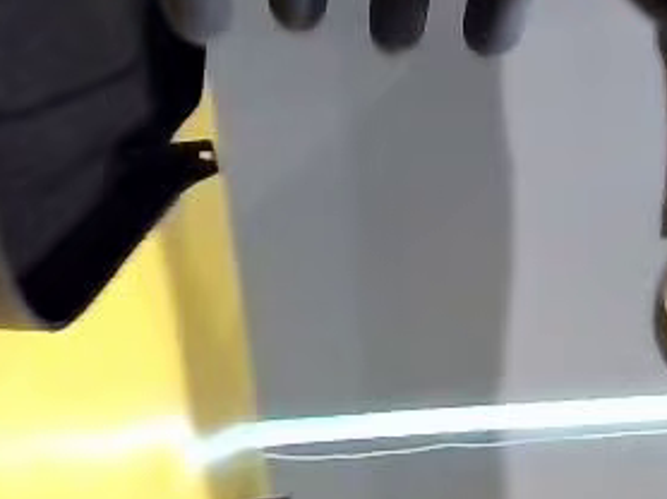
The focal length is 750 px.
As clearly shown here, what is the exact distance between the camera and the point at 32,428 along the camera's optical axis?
9.26 inches

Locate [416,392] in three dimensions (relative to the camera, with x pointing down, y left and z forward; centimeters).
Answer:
(15.9, -9.3, 86.0)

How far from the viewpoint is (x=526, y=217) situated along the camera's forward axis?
785 millimetres

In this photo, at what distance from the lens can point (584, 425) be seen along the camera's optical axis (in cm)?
88.0

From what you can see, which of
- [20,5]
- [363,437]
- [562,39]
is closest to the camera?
[20,5]

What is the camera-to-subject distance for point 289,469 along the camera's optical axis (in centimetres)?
89.4

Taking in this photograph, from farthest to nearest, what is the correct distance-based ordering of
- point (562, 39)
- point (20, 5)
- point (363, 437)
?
point (363, 437)
point (562, 39)
point (20, 5)

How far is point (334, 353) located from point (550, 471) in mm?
298

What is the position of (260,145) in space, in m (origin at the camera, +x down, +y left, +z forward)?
(-0.106, 0.074, 0.749)

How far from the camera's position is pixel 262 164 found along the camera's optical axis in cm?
75.7

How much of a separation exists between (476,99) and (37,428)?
58.8cm

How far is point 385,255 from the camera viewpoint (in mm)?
798

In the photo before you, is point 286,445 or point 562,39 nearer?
point 562,39

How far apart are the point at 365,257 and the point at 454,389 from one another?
191 mm

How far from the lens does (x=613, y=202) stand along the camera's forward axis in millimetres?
782

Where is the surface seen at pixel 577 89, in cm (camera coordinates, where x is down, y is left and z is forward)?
(-16.1, -24.4, 73.7)

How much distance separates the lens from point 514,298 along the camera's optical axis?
820 millimetres

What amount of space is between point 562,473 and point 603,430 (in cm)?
7.2

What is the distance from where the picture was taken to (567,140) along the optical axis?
29.75 inches

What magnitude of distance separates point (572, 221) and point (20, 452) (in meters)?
0.664

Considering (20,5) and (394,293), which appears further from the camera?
(394,293)

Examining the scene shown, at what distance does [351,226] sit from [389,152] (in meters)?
0.089
